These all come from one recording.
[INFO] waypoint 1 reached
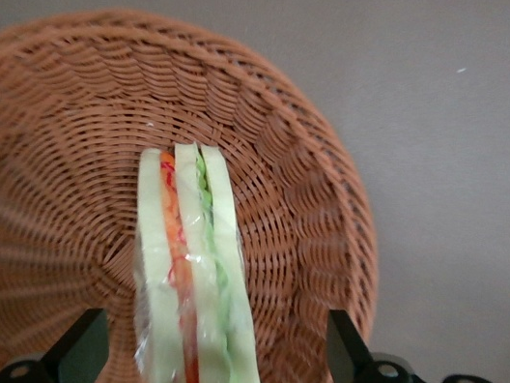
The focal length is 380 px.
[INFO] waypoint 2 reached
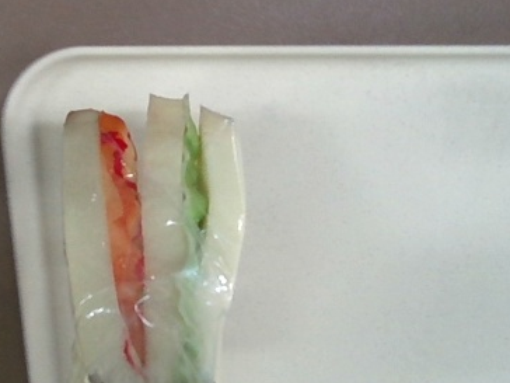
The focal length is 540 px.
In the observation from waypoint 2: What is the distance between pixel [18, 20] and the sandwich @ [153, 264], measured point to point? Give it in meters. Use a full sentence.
distance from pixel [18, 20] to the sandwich @ [153, 264] is roughly 0.140 meters

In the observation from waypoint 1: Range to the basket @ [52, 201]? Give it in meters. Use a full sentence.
Along the camera's viewing axis, the basket @ [52, 201] is 0.245 meters out.

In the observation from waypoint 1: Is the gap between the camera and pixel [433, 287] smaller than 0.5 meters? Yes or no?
yes

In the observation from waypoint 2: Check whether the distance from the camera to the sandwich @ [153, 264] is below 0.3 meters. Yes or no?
yes

